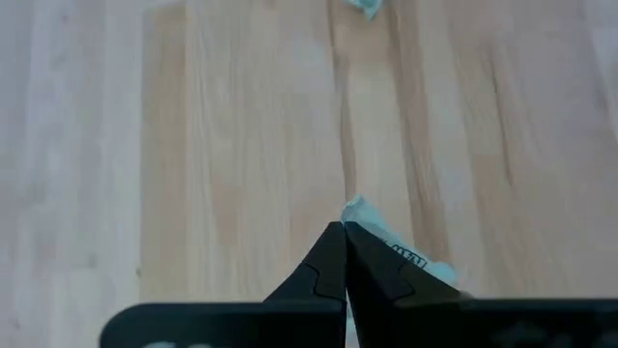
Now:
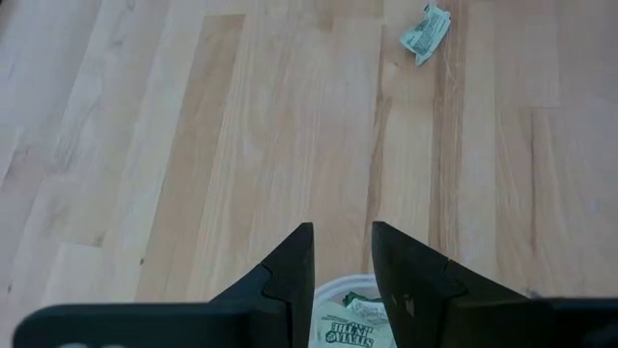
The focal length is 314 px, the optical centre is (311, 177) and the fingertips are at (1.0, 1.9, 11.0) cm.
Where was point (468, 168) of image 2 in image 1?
[436, 116]
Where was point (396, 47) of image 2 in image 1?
[344, 6]
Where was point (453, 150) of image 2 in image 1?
[417, 99]
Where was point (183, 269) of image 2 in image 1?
[180, 273]
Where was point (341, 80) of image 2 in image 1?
[295, 53]
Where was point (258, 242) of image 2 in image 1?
[246, 235]
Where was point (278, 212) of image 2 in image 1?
[259, 200]
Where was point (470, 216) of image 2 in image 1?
[446, 164]
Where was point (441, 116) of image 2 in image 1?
[400, 67]
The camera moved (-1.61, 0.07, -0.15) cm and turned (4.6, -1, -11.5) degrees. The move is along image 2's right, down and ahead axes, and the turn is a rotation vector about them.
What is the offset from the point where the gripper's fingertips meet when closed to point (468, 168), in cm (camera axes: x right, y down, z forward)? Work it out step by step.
Same point in image 1: (436, 116)
Lens distortion: small
With the camera's turn undone = (436, 116) rotated by (-4.6, 1, 11.5) degrees = (448, 168)
Shift in x = 448 − 468 = -20 px
Pixels from centre = 448 − 311 = 137 px
Depth = (focal length × move right − pixels from centre × move ahead) ÷ shift = (314 × (-1.61) − 137 × (-0.15)) ÷ (-20) = (-505.54 − (-20.55)) ÷ (-20) = -484.99 ÷ (-20) = 24.2 cm
Right of the camera = (x − centre x) × depth ÷ focal length = (468 − 311) × 24.2 ÷ 314 = 12.1 cm
Down from the camera = (y − centre y) × depth ÷ focal length = (168 − 177) × 24.2 ÷ 314 = -0.7 cm
Offset = (right, down, depth) − fingertips = (12.1, -0.7, 24.2) − (1.0, 1.9, 11.0) = (11.1, -2.6, 13.2) cm
Would closing now pinch that exact spot? no
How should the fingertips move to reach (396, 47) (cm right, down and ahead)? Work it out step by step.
Same point in image 1: (344, 6)
Lens distortion: small
With the camera's turn undone = (344, 6) rotated by (-4.6, 1, 11.5) degrees = (378, 47)
Shift in x = 378 − 396 = -18 px
Pixels from centre = 378 − 311 = 67 px
Depth = (focal length × move right − pixels from centre × move ahead) ÷ shift = (314 × (-1.61) − 67 × (-0.15)) ÷ (-18) = (-505.54 − (-10.05)) ÷ (-18) = -495.49 ÷ (-18) = 27.5 cm
Right of the camera = (x − centre x) × depth ÷ focal length = (396 − 311) × 27.5 ÷ 314 = 7.4 cm
Down from the camera = (y − centre y) × depth ÷ focal length = (47 − 177) × 27.5 ÷ 314 = -11.4 cm
Offset = (right, down, depth) − fingertips = (7.4, -11.4, 27.5) − (1.0, 1.9, 11.0) = (6.4, -13.3, 16.5) cm
Would closing now pinch that exact spot? no
